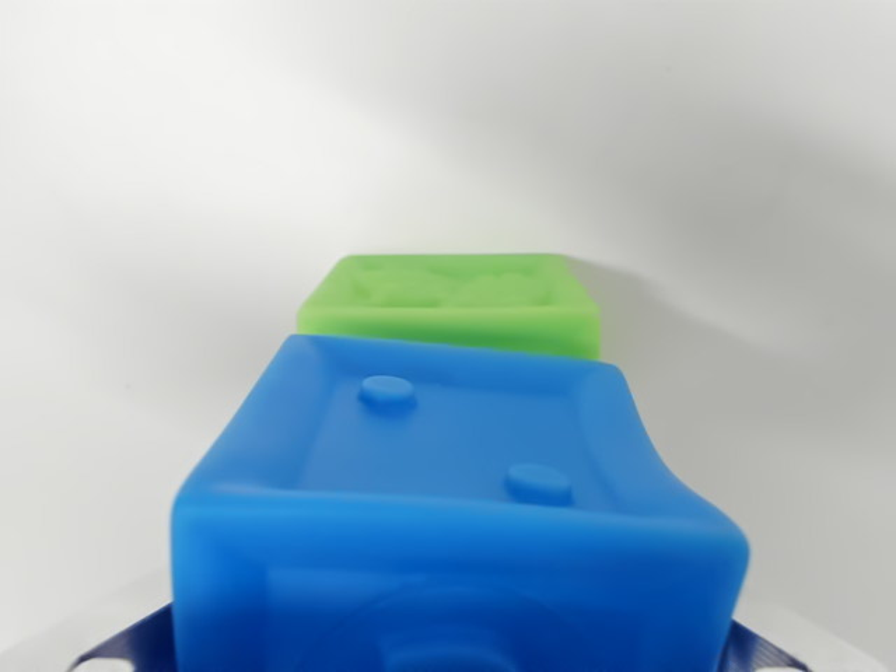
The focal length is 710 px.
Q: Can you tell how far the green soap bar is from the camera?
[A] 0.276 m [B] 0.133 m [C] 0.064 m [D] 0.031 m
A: B
